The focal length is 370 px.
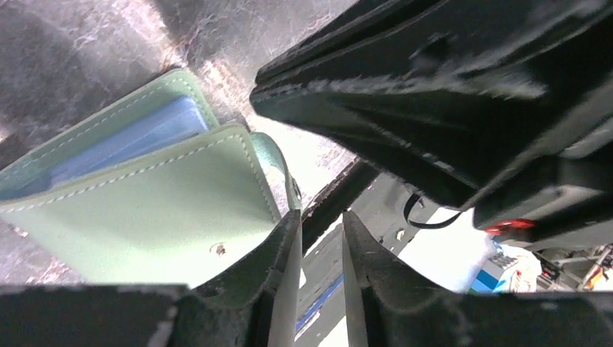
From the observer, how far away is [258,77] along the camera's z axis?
0.422 ft

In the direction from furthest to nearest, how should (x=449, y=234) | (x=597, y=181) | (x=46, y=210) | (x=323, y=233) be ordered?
(x=449, y=234)
(x=323, y=233)
(x=46, y=210)
(x=597, y=181)

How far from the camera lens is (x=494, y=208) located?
0.096 metres

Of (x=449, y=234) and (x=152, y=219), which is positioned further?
(x=449, y=234)

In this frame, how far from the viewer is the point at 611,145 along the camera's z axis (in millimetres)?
69

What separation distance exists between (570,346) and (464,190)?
0.087m

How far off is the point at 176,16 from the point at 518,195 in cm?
12.0

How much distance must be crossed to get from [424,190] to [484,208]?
0.77 inches

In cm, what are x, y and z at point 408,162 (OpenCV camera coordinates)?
(3.4, -0.4, 12.1)

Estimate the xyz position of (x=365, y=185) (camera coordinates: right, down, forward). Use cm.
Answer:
(4.1, 0.8, 25.6)

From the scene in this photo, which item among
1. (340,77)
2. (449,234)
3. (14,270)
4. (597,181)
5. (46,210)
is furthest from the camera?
(449,234)

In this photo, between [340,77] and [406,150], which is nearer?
[340,77]

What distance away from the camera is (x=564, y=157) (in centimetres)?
6.9

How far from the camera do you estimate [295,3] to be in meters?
0.155

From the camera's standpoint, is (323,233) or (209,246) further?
(323,233)

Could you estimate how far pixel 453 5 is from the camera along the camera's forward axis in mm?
66

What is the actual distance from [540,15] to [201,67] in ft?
0.404

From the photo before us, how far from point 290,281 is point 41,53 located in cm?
9.9

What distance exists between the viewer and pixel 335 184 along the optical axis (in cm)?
24.3

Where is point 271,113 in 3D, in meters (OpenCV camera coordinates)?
(-0.012, -0.020, 0.128)

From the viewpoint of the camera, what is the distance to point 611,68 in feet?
0.153

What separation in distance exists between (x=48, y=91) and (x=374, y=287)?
0.374ft

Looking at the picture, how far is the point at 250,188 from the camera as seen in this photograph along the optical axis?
0.431ft
